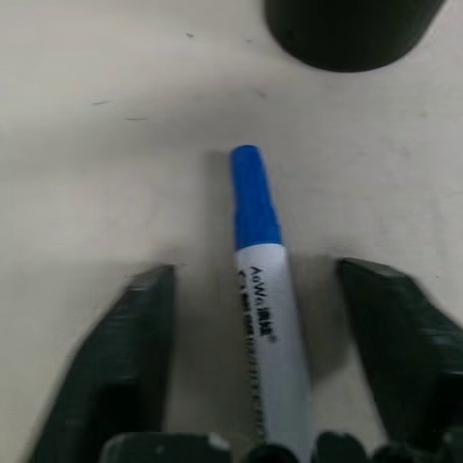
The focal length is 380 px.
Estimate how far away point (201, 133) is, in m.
0.125
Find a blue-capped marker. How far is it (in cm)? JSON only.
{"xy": [260, 280], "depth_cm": 9.8}
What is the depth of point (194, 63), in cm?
13.5
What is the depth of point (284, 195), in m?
0.116
